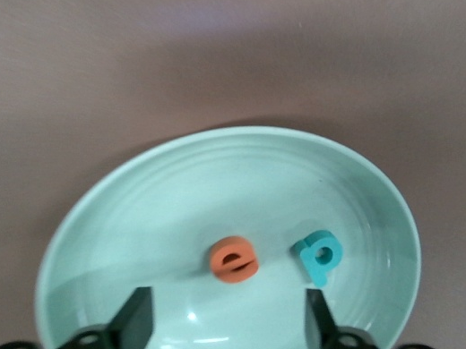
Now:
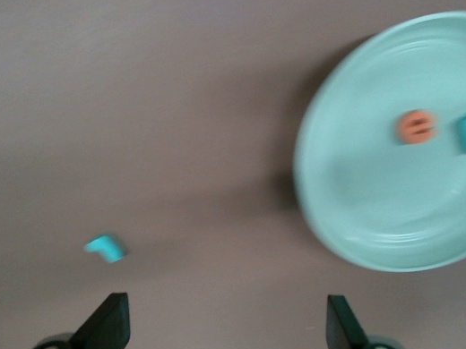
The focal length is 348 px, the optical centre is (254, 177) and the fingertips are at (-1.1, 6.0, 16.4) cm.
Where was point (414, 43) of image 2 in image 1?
[219, 152]
